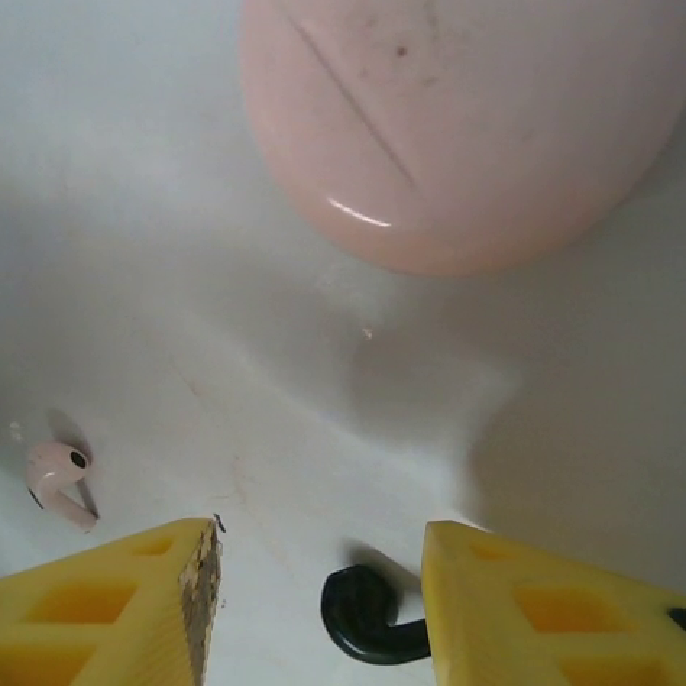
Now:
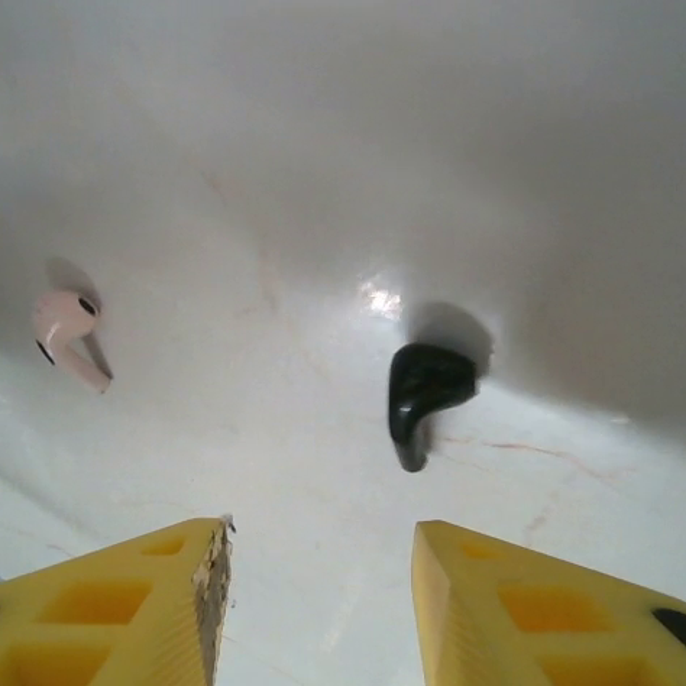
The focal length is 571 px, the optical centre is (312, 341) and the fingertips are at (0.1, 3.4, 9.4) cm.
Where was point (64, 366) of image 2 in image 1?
[52, 511]
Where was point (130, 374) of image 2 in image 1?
[115, 515]
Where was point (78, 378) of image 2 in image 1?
[66, 520]
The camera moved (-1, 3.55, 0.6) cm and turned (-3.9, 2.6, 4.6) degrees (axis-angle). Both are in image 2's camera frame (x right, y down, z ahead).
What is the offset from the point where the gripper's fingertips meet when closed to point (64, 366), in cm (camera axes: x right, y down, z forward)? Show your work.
Match in image 1: (52, 511)
Lens distortion: small
With the camera's turn undone = (52, 511) rotated by (3.9, -2.6, -4.6) degrees = (39, 494)
Shift in y = 494 - 366 = 128 px
Pixels from centre = 494 - 341 = 153 px
Depth = (focal length * move down - pixels from centre * move ahead) / shift = (571 * 3.55 - 153 * 0.6) / 128 = (2027.05 - 91.8) / 128 = 1935.25 / 128 = 15.1 cm
Right of the camera = (x - centre x) * depth / focal length = (64 - 312) * 15.1 / 571 = -6.6 cm
Down from the camera = (y - centre y) * depth / focal length = (366 - 341) * 15.1 / 571 = 0.7 cm
From the fingertips = (right, down, depth) - fingertips = (-6.6, 0.7, 15.1) - (0.1, 3.4, 9.4) = (-6.7, -2.7, 5.7) cm
Between the fingers? no
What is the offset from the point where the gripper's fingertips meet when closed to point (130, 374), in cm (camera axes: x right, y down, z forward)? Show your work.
Match in image 1: (115, 515)
Lens distortion: small
With the camera's turn undone = (115, 515) rotated by (3.9, -2.6, -4.6) degrees = (103, 492)
Shift in y = 492 - 374 = 118 px
Pixels from centre = 492 - 341 = 151 px
Depth = (focal length * move down - pixels from centre * move ahead) / shift = (571 * 3.55 - 151 * 0.6) / 118 = (2027.05 - 90.6) / 118 = 1936.45 / 118 = 16.4 cm
Right of the camera = (x - centre x) * depth / focal length = (130 - 312) * 16.4 / 571 = -5.2 cm
Down from the camera = (y - centre y) * depth / focal length = (374 - 341) * 16.4 / 571 = 0.9 cm
From the fingertips = (right, down, depth) - fingertips = (-5.2, 0.9, 16.4) - (0.1, 3.4, 9.4) = (-5.3, -2.5, 7.0) cm
Between the fingers? no
